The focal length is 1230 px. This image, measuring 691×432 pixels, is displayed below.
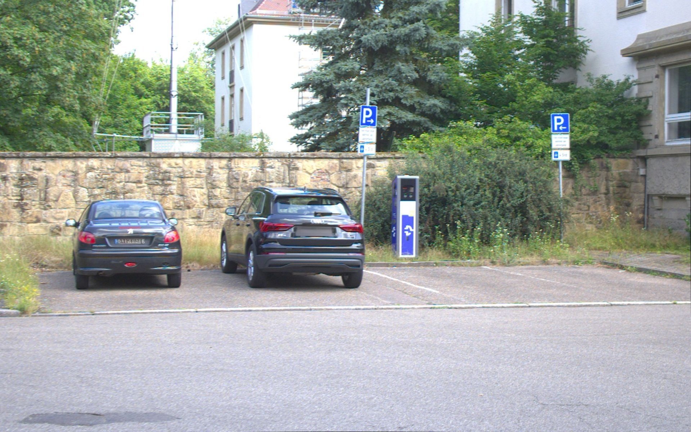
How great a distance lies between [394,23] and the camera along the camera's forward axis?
96.5ft

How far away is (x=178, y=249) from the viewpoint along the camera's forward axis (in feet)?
62.4

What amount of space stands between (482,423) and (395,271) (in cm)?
1448

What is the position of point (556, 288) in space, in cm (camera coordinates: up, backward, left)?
(-122, -1958, -339)

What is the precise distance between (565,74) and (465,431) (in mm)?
26092

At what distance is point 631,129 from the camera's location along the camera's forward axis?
29.6m

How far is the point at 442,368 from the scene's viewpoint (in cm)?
1005

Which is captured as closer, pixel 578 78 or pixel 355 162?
pixel 355 162

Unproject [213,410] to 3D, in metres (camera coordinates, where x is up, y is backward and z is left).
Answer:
(-1.30, -8.09, 0.85)

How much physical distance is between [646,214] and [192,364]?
827 inches

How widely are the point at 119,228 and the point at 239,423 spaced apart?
11513 millimetres

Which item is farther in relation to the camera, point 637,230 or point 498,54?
point 498,54

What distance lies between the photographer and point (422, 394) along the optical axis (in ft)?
28.8

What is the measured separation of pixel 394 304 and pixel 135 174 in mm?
10722

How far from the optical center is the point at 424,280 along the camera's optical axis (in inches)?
816

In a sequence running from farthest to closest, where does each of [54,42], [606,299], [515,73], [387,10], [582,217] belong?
[54,42] > [387,10] > [515,73] > [582,217] > [606,299]

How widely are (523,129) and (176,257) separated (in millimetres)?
11828

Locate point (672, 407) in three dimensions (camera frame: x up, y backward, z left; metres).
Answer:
(-1.33, -8.45, -2.25)

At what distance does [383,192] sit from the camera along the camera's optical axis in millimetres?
25400

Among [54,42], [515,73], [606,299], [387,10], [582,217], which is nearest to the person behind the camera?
[606,299]

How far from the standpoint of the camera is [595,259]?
989 inches

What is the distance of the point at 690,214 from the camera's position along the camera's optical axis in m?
27.9

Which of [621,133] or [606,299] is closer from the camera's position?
[606,299]
